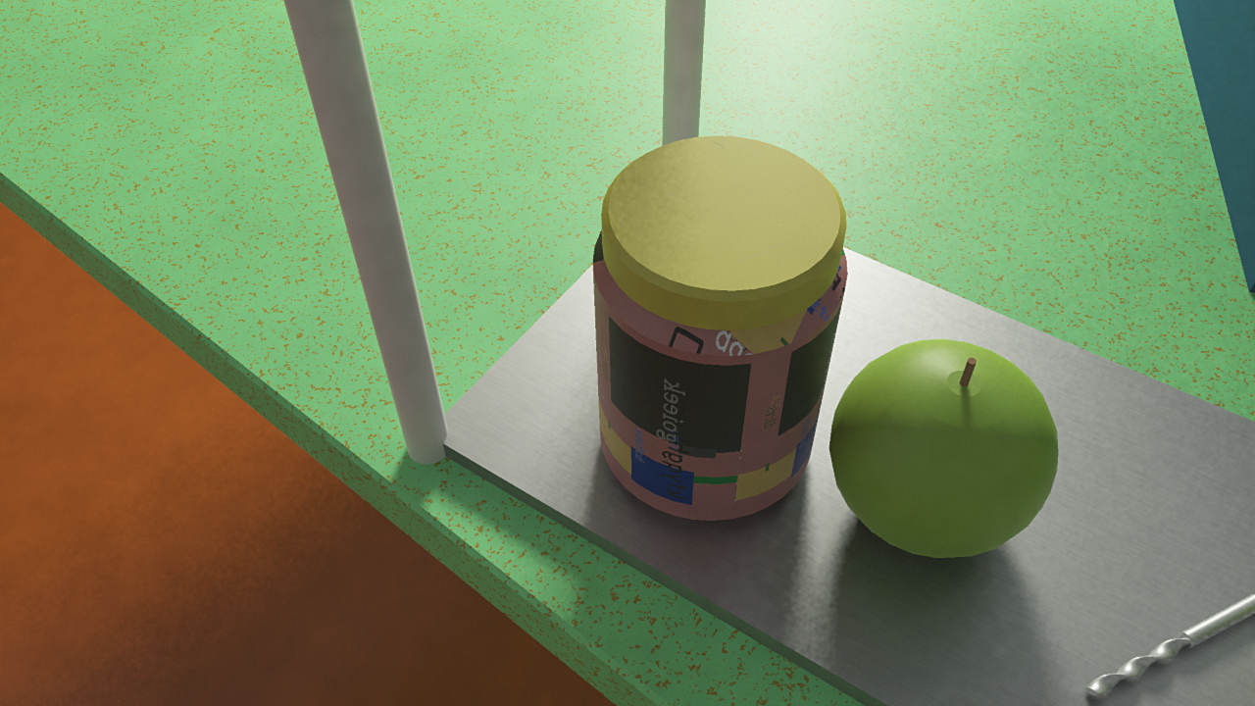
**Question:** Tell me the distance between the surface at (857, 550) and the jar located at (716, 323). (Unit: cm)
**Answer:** 11.1 cm.

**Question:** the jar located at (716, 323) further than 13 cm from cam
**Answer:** Yep.

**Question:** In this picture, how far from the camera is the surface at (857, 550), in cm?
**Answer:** 34.9 cm.

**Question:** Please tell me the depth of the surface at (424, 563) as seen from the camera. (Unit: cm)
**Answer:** 104.3 cm.

